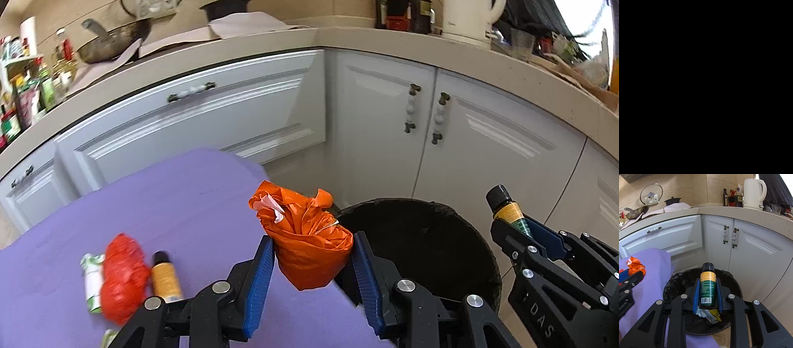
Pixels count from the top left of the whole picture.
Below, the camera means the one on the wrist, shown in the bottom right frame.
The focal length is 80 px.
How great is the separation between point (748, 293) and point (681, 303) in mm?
517

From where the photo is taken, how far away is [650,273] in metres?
0.220

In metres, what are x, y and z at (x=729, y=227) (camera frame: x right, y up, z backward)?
(0.133, 0.189, -0.425)

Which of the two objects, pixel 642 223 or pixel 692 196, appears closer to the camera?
pixel 642 223

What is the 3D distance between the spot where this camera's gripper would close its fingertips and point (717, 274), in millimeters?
212

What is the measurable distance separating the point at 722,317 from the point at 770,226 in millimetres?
412

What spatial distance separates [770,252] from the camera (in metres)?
0.260

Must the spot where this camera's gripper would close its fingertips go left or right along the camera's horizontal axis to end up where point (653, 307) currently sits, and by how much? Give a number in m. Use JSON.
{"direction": "left", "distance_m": 0.053}

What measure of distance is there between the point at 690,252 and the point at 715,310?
60.9 cm

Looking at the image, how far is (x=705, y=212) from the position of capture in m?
0.542

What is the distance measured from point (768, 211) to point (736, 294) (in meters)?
0.782

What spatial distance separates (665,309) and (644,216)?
75.1 cm

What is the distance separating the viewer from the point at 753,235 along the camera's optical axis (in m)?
0.315

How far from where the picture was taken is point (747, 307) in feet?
0.208

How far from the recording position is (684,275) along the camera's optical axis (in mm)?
333

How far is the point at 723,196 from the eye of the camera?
0.655 meters

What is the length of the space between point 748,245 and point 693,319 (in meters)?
0.433

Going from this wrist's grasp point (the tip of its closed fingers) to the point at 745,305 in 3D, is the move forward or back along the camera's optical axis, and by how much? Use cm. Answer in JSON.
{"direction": "back", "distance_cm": 6.4}

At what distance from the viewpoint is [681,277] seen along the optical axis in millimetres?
326

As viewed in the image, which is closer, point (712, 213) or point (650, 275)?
point (650, 275)

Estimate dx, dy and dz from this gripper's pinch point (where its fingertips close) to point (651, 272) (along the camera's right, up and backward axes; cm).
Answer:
(-18.1, -0.1, -9.6)

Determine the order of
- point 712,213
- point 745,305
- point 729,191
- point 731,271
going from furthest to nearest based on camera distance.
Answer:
point 729,191
point 731,271
point 712,213
point 745,305

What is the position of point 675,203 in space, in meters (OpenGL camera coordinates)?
(-0.316, 0.591, -0.661)

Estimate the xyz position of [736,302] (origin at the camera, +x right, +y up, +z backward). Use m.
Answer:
(0.028, -0.039, -0.067)

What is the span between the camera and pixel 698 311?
33.1cm

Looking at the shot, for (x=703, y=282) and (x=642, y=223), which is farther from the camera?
(x=642, y=223)

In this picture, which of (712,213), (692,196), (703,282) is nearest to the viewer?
(703,282)
